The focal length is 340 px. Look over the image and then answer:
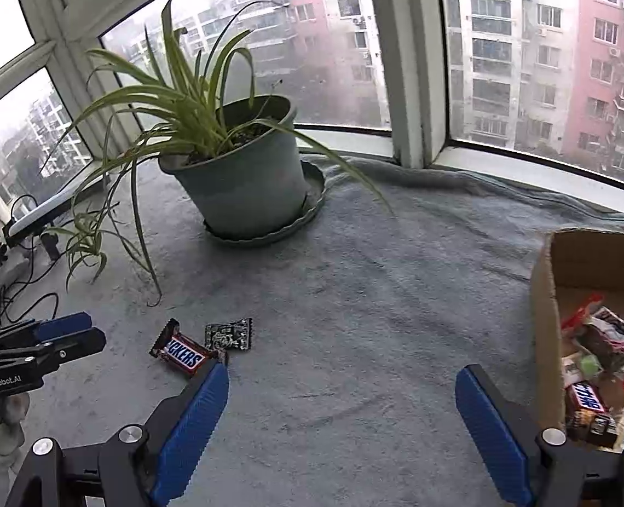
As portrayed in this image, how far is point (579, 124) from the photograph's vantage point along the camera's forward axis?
25.9 cm

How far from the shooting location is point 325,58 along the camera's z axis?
1.246 ft

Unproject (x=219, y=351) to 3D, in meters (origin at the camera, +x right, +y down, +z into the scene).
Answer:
(-0.079, 0.081, 0.267)

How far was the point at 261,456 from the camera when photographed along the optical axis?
0.21m

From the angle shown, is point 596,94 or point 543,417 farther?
point 596,94

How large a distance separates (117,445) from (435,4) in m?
0.39

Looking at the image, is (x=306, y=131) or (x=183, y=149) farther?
(x=306, y=131)

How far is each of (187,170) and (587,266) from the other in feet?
1.15

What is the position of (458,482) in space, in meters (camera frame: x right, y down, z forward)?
(0.091, 0.145, 0.163)

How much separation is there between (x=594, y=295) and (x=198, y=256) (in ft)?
1.32

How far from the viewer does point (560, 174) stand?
0.30 m

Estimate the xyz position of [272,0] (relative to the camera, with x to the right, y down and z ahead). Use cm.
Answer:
(-5.8, -32.5, 34.3)

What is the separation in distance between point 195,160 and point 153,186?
264mm

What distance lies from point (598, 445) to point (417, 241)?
23.7 cm

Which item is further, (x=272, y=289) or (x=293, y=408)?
(x=272, y=289)

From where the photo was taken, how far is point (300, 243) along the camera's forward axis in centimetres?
34.7

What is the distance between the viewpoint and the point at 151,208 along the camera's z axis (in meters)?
0.49

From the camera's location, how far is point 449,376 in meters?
0.22

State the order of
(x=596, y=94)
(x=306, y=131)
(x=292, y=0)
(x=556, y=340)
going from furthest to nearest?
(x=306, y=131), (x=292, y=0), (x=596, y=94), (x=556, y=340)

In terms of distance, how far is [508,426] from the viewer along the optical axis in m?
0.07

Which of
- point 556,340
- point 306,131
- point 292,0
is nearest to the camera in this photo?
point 556,340

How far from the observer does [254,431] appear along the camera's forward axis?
0.735 feet

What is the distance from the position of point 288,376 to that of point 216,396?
0.16 meters
